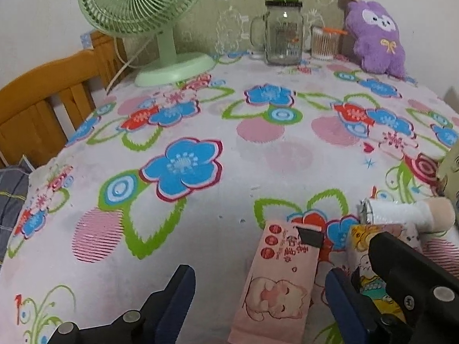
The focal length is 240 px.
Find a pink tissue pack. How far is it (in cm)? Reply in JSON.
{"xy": [270, 319], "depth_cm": 12.3}
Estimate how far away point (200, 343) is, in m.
0.122
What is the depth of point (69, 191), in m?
0.206
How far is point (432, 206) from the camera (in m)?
0.162
